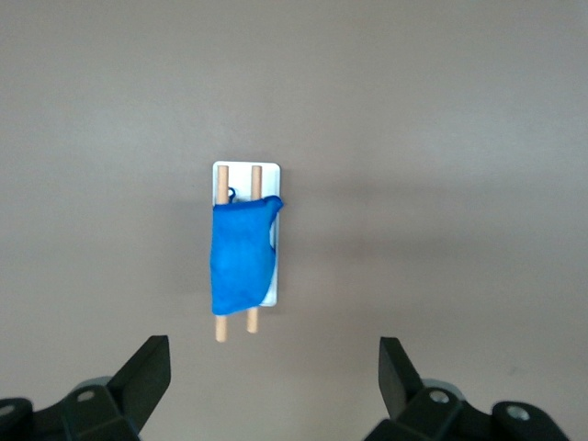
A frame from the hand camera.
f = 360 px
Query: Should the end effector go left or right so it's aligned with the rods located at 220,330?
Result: Going by the photo, left.
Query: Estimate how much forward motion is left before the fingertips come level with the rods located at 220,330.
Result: About 0.324 metres.
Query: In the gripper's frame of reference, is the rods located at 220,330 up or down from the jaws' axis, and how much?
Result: Shift 0.115 metres down.
